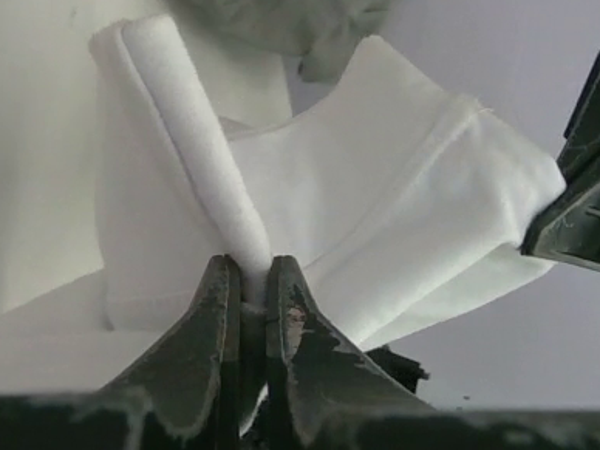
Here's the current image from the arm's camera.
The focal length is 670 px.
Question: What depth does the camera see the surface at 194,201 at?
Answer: 13.8 centimetres

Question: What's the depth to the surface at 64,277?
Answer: 42.5 centimetres

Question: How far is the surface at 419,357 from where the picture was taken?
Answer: 90.8 centimetres

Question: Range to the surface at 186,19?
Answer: 60.1 centimetres

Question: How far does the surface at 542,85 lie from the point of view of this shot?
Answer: 78.1 centimetres

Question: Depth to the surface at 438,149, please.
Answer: 26.9 centimetres

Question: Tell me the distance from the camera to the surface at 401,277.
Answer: 24.5 centimetres

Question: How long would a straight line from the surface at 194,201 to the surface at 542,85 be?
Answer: 72.8 centimetres

